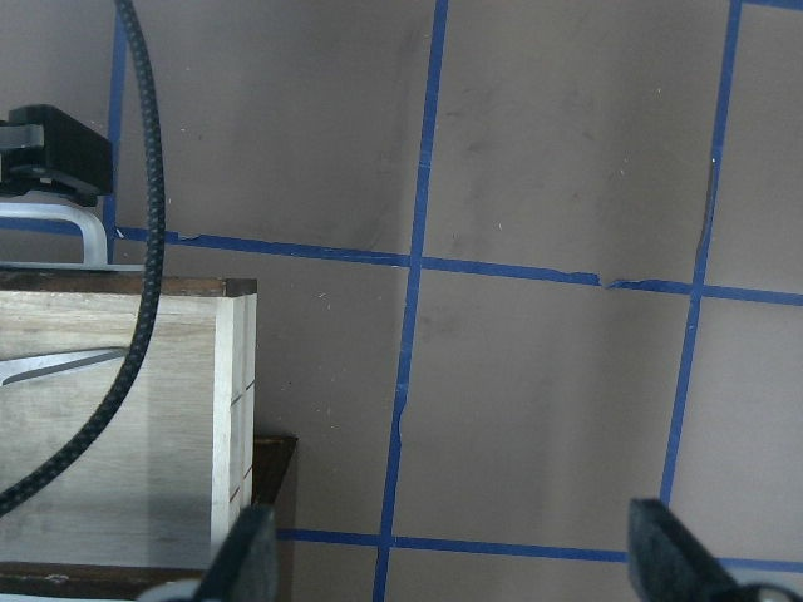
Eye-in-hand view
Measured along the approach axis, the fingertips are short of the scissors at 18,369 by 18 centimeters.
